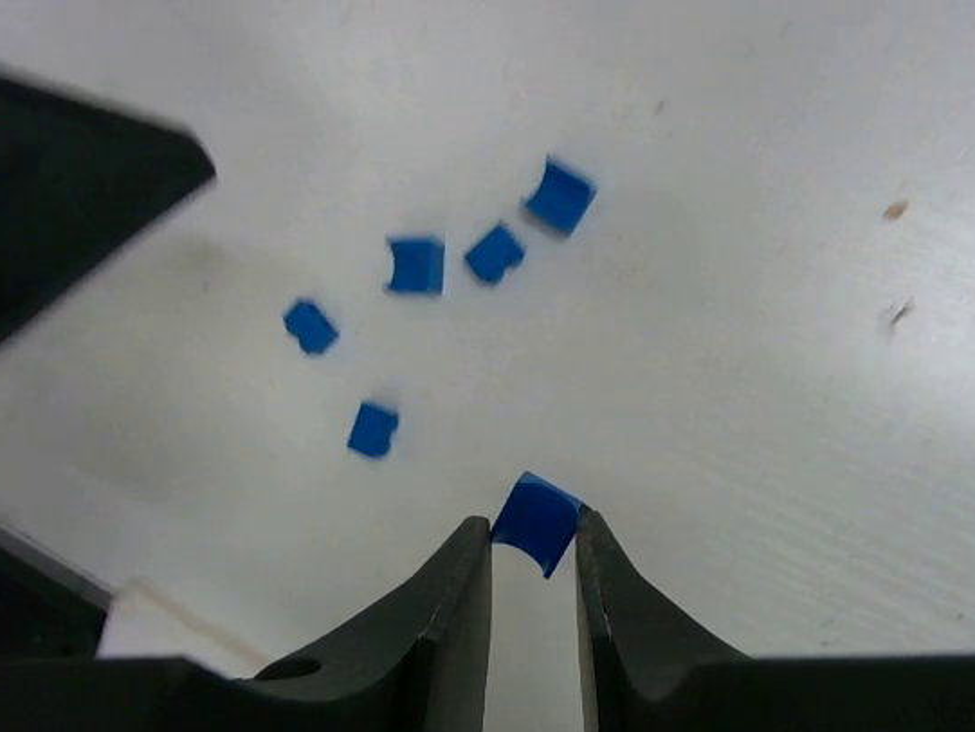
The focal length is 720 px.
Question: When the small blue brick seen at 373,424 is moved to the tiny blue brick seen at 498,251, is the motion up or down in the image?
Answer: Up

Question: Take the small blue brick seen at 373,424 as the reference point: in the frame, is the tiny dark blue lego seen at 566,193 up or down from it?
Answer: Up

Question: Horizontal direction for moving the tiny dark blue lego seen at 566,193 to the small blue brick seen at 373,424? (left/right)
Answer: Left

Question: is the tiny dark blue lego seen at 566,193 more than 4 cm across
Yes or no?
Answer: No

